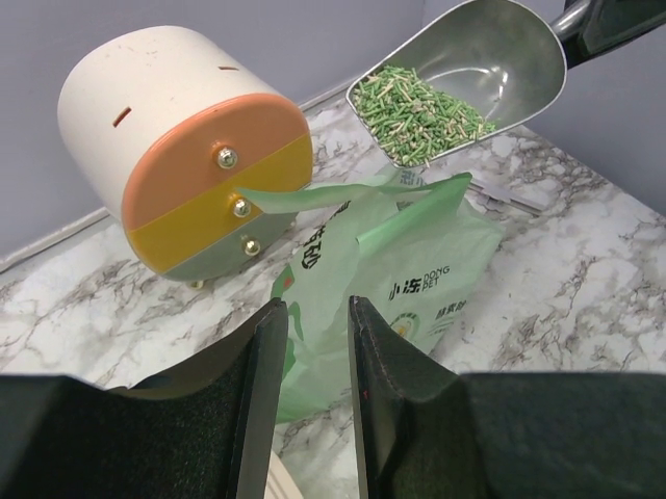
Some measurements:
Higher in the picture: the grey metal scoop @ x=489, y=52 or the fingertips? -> The grey metal scoop @ x=489, y=52
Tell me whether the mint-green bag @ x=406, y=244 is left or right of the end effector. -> Right
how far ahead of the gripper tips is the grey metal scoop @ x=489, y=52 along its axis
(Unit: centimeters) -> 18.6 cm
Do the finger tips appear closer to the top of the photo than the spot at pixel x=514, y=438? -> Yes
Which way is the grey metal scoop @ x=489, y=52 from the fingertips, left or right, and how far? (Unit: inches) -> 4.2 in right
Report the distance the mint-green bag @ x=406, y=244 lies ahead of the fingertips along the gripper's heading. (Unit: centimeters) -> 10.0 cm
